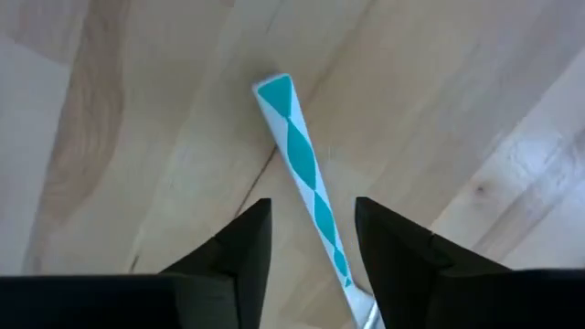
Depth estimate for the point at (381, 291), please. Measure in centimeters. No need to be exact. -> 9 cm
What is the Euclidean distance between the slim teal-and-white diamond-patterned handle seen at (302, 169) and the bare wood table seen at (110, 110)? Measure in centimeters. No need to be exact. -> 8 cm
The slim teal-and-white diamond-patterned handle seen at (302, 169) is how far from the camera? Measure in centimeters. No need to be exact. -> 13 cm
How much distance separates the camera from the point at (385, 68)? Measure in centimeters. No need to be exact. -> 12 cm
Along the optical axis, what's the offset from the point at (378, 259) to the bare wood table seen at (110, 110)? Measure in centimeters. No need to be exact. -> 3 cm
